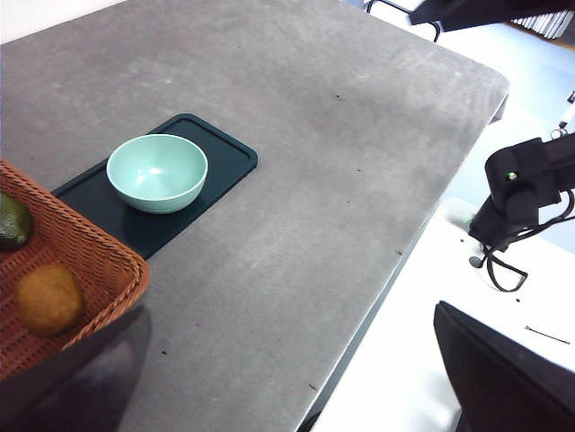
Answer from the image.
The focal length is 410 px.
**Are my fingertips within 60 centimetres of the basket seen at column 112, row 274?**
Yes.

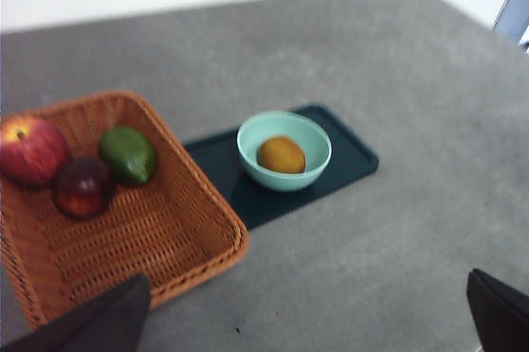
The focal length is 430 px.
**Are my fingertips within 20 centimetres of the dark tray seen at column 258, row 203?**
No.

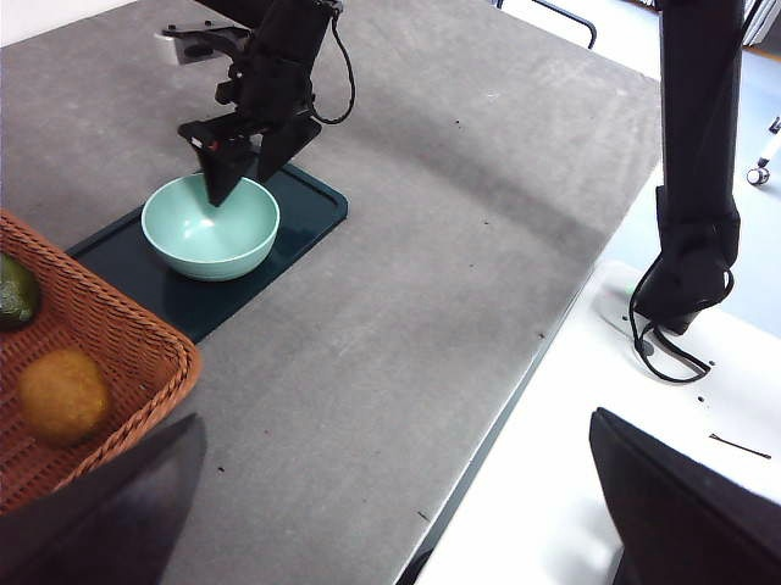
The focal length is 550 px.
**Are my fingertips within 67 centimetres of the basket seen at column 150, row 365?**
Yes.

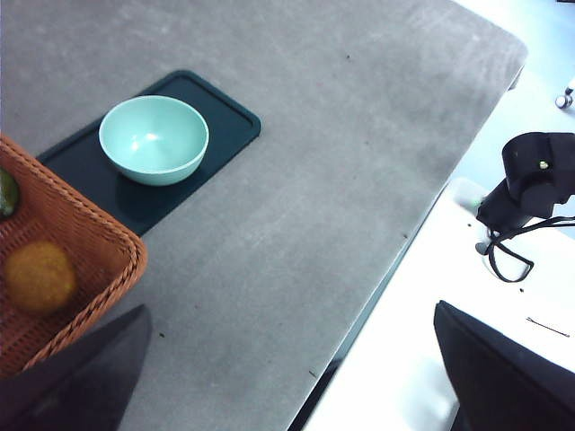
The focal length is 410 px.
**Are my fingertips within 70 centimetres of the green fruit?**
Yes.

